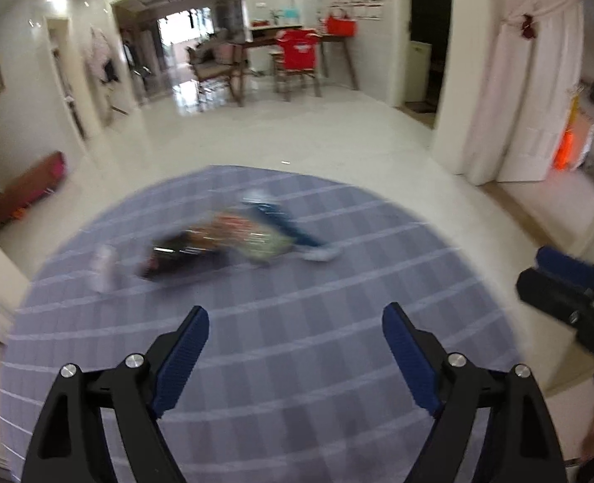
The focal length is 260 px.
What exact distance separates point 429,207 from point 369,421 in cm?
133.2

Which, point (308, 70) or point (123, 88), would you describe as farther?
point (123, 88)

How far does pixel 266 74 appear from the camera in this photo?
331.2cm

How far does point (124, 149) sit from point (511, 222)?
10.599ft

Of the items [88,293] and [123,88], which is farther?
[123,88]

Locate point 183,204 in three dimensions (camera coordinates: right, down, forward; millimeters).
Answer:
(-123, -40, 259)

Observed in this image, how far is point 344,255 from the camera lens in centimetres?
20.8

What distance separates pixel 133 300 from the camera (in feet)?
0.60

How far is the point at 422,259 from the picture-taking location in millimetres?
202

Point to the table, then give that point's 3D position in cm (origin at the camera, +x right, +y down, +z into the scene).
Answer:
[292, 357], at (-0.3, 7.6, 15.6)

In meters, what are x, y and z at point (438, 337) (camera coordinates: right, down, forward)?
(0.102, 0.069, 0.156)

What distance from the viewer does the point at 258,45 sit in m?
2.01

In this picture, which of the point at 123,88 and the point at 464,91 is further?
the point at 123,88

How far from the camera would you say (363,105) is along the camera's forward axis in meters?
2.28

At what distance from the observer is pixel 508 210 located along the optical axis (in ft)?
4.00

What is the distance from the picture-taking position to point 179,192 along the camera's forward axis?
0.900 ft

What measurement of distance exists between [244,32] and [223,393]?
4.33 m

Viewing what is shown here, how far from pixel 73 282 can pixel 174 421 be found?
0.19 metres
